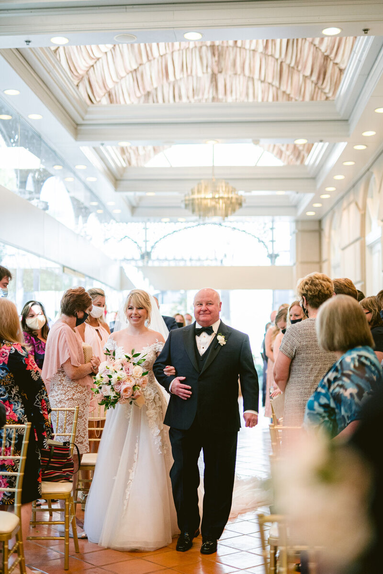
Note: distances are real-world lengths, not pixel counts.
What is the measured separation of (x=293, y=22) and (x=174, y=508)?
4.77 metres

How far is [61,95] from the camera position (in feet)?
28.0

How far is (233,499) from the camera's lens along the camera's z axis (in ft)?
19.1

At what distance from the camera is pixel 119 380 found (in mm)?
4477

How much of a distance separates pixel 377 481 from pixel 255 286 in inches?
593

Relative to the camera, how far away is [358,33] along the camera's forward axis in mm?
6352

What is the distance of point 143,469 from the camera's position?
4566mm

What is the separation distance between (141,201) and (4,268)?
10.4 m

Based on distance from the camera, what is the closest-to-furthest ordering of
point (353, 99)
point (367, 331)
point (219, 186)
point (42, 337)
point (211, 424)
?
point (367, 331), point (211, 424), point (42, 337), point (353, 99), point (219, 186)

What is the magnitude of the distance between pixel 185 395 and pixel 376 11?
4.33 metres

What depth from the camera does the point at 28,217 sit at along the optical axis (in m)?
8.86

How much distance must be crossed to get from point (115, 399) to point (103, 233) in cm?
1067

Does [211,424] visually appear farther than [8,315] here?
Yes

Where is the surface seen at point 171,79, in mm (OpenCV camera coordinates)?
(-319, -3257, 9539)

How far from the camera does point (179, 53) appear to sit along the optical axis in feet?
30.0

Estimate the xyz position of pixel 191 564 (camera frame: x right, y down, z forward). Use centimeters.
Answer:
(0, 187, 410)

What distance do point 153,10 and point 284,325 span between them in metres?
4.20

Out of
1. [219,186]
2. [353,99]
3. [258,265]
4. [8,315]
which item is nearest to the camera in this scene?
[8,315]

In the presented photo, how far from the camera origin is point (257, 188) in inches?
520

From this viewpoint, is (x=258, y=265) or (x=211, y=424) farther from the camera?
(x=258, y=265)

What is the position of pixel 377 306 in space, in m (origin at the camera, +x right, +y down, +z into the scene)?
(1.41, 0.15, 4.64)

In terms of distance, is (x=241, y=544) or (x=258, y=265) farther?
(x=258, y=265)

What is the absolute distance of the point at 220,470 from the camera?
4.37 metres
